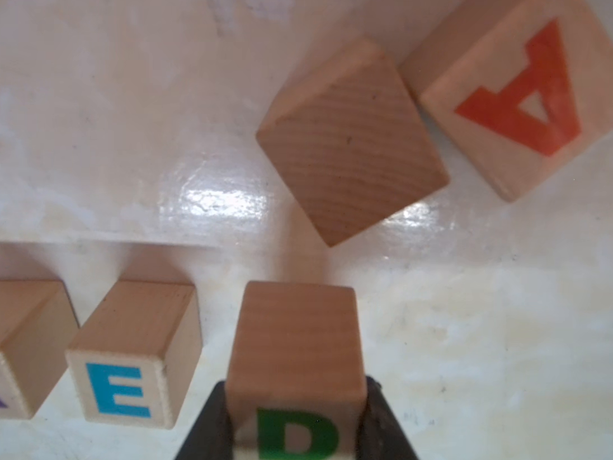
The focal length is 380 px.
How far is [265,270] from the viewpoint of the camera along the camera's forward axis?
0.127m

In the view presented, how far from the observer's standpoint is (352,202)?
0.263ft

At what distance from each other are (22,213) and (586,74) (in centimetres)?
15.6

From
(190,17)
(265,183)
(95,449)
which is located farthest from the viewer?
(95,449)

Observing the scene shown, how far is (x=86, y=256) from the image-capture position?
128 mm

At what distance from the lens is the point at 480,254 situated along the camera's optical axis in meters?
0.120

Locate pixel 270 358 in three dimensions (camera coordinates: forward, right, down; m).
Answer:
(0.085, -0.008, 0.026)

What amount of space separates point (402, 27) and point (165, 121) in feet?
0.224

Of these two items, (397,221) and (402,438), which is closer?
(402,438)

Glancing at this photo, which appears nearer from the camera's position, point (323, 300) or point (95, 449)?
point (323, 300)

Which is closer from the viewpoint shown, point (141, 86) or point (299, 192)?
point (299, 192)

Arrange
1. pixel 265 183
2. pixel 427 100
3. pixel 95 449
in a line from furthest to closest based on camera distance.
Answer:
pixel 95 449 → pixel 265 183 → pixel 427 100

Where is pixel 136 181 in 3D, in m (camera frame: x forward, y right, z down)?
(0.114, -0.053, -0.015)

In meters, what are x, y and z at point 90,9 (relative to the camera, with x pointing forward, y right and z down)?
(0.091, -0.057, -0.054)

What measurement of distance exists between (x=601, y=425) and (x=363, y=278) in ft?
0.351

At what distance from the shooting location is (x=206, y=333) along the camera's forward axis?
14.2 cm

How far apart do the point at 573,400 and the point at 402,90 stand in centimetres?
13.6

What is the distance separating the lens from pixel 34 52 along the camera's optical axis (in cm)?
9.6

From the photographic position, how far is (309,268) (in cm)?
12.6

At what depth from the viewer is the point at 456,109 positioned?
70mm

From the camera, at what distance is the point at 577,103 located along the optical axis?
0.069 m

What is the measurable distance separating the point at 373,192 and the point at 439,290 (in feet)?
0.202
